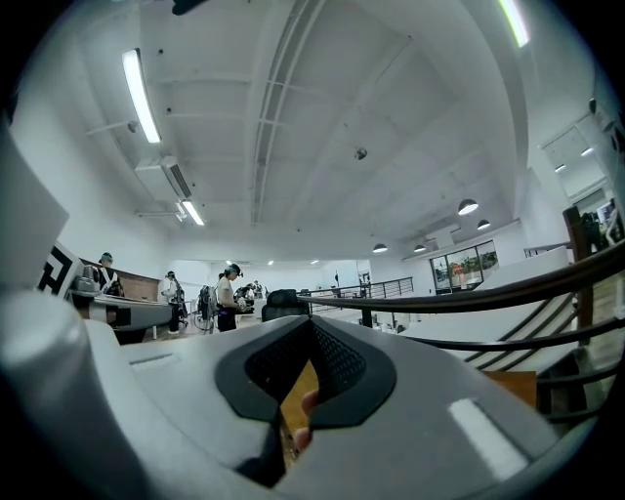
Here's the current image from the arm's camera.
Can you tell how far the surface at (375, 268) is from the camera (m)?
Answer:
5.24 m
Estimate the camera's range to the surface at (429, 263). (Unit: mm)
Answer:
5527 mm
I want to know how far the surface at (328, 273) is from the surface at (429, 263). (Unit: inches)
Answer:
181 in
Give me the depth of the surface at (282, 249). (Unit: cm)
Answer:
457 cm
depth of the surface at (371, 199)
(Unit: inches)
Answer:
150 in
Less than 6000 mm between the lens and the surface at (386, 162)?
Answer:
yep
